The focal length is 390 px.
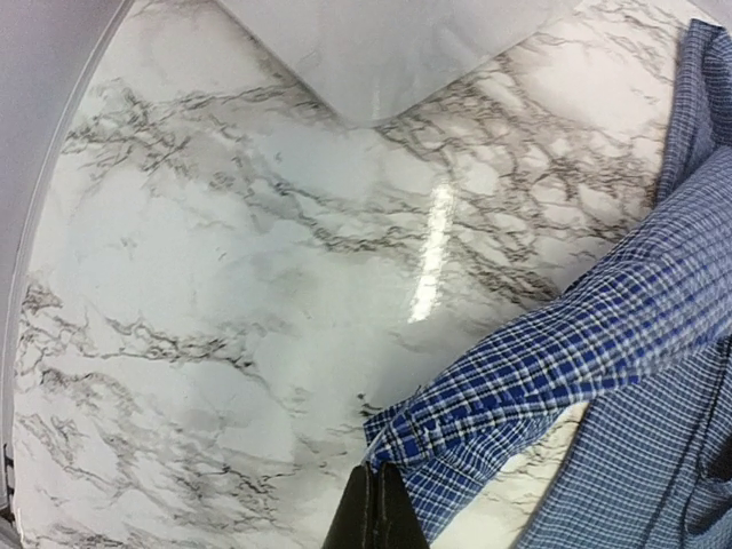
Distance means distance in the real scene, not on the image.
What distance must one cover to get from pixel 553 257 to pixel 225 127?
21.9 centimetres

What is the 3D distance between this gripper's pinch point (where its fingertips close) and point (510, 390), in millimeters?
58

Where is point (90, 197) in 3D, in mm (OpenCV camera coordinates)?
(-188, -56, 206)

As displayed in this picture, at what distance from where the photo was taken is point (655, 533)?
20.5 cm

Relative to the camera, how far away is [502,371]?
12.8 cm

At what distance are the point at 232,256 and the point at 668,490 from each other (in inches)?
13.90

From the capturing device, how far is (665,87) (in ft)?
0.81

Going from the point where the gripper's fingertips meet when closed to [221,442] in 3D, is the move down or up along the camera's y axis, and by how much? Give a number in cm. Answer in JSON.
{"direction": "down", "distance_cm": 4.0}

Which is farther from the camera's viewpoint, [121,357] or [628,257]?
[121,357]

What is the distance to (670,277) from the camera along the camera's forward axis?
0.452 feet

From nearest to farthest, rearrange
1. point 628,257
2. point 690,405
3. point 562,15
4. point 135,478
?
point 628,257 < point 135,478 < point 690,405 < point 562,15

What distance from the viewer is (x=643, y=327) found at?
132 mm

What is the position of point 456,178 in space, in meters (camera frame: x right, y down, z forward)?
(0.050, -0.062, 0.222)

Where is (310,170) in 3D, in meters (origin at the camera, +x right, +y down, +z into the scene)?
(-0.036, -0.065, 0.216)

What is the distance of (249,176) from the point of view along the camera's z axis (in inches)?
8.42

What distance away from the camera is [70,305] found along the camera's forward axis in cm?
19.9

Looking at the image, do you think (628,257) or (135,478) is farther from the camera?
(135,478)

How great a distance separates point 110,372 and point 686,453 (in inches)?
16.28

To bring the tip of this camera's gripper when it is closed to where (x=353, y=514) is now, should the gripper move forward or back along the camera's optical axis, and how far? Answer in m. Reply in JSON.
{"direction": "back", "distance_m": 0.024}

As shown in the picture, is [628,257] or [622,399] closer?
[628,257]

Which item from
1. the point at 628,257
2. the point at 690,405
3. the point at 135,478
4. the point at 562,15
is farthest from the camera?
the point at 562,15

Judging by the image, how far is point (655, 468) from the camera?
209 mm

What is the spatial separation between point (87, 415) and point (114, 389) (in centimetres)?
3.3

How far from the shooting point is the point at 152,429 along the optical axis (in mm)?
197

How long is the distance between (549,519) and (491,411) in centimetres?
15.9

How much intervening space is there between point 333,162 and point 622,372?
18.4 centimetres

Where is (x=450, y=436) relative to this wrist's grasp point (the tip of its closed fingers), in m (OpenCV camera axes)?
(0.024, -0.002, 0.026)
